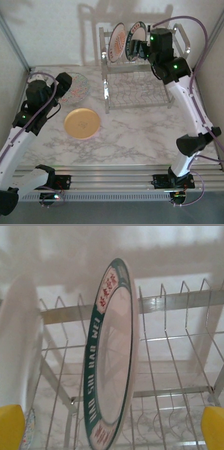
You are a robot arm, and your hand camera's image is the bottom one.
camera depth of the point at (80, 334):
20.4 inches
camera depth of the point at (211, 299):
11.7 inches
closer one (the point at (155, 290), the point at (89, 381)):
the point at (89, 381)
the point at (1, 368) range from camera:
5.2 inches
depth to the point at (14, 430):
3.4 inches
